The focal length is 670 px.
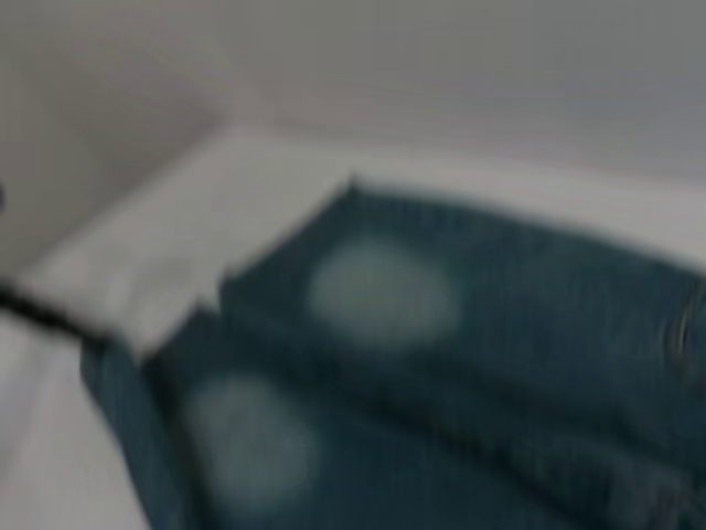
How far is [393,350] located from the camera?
0.455 meters

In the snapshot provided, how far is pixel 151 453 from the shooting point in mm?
480

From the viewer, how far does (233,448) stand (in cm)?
45.4

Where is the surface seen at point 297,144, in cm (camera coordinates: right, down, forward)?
(-7.4, -14.3, 78.1)

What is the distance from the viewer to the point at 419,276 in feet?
1.634

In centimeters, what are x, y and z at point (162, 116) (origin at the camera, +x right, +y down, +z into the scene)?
(-30.9, -23.4, 104.8)

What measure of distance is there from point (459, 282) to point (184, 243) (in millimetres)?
353

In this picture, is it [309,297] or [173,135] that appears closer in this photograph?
[309,297]

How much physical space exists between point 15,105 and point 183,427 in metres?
0.936

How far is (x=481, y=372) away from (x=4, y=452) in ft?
1.349

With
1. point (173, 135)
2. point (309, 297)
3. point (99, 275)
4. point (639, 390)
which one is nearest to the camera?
point (639, 390)

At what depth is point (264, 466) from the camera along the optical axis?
431mm

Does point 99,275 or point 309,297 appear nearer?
point 309,297

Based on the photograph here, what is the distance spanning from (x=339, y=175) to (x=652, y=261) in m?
0.348

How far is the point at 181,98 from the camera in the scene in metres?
0.957

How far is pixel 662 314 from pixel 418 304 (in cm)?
16.0

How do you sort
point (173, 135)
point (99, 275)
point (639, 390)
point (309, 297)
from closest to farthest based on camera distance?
point (639, 390), point (309, 297), point (99, 275), point (173, 135)

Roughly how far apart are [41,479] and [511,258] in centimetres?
39.0

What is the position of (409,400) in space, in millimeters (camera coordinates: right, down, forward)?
(31, 84, 418)

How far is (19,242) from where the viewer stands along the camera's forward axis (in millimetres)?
1263

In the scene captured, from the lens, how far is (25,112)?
1.203 metres

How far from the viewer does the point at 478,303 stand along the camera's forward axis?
0.452 m

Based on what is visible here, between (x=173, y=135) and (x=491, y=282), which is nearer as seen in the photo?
(x=491, y=282)
